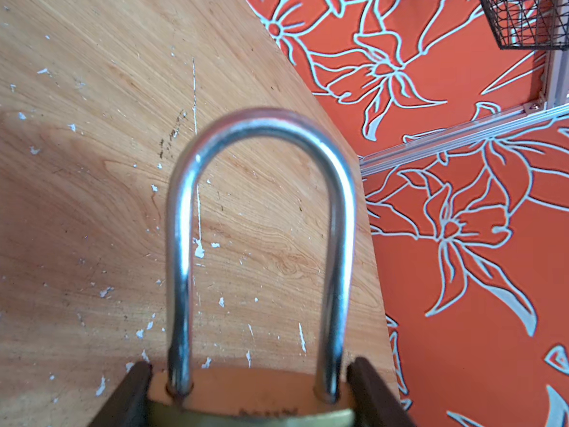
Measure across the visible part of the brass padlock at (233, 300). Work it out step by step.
Actual size ≈ 4.4 cm
Endpoints: (168, 300), (348, 300)
Size in the image = 348 − 168 = 180 px
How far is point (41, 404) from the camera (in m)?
0.146
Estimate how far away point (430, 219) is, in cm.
74.8
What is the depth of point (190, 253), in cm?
7.7
